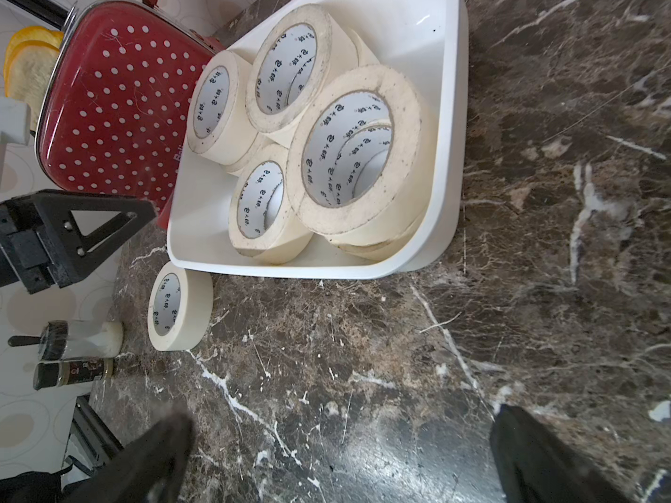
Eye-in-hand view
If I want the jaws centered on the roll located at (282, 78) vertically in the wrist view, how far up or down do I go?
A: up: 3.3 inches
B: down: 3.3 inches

A: up: 3.3 inches

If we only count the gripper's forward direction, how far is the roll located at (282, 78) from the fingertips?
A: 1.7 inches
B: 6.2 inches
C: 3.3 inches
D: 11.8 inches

D: 11.8 inches

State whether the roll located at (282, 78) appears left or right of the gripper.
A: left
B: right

A: left

